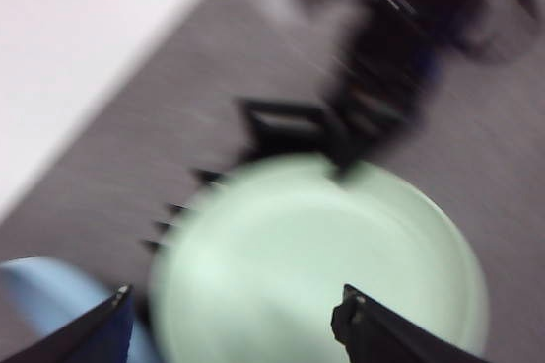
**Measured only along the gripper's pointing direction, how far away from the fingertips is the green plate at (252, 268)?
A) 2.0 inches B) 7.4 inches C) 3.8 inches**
B) 7.4 inches

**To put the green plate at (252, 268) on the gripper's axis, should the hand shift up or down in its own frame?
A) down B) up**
A) down

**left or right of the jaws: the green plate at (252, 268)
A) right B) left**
A) right

